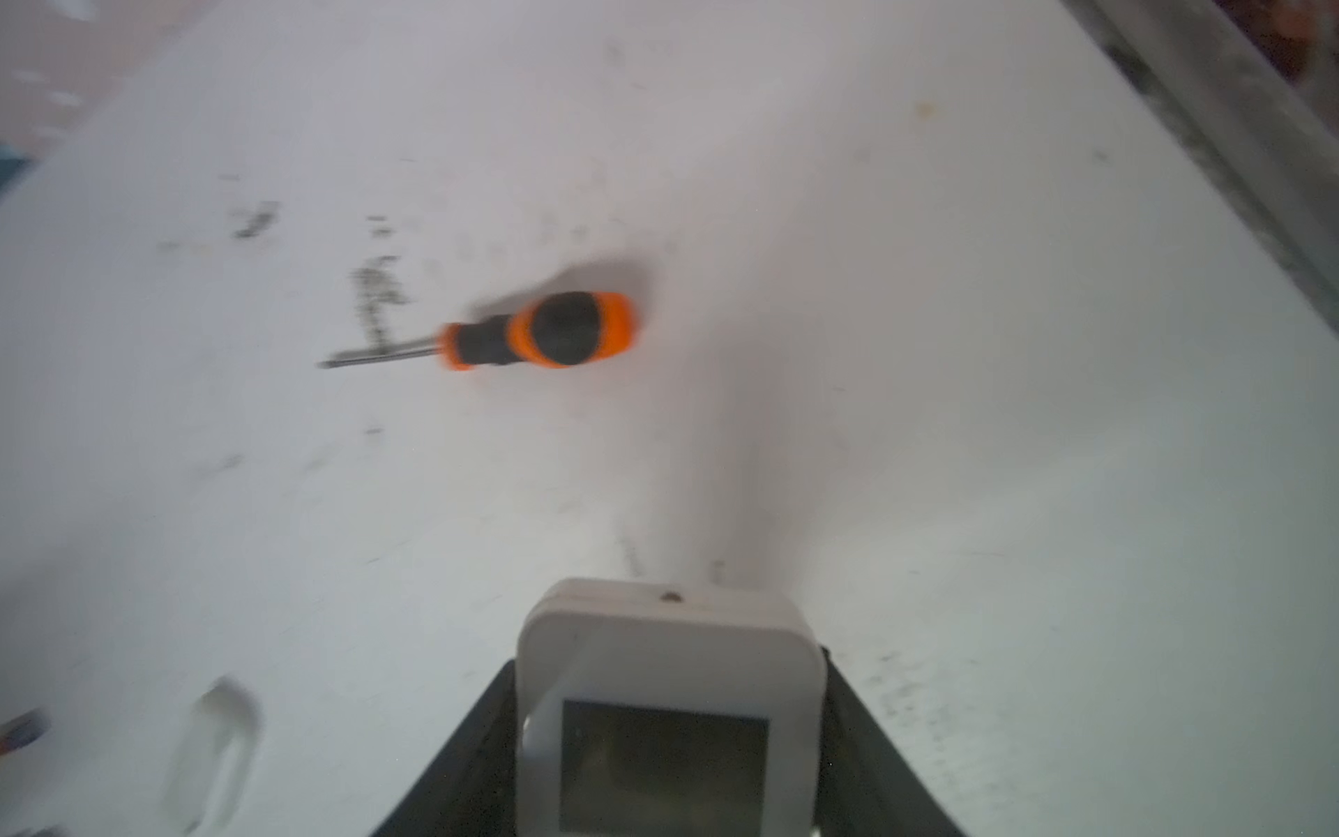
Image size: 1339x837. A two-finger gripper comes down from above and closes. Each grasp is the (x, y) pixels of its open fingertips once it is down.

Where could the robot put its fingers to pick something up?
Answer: [[529, 289], [538, 405]]

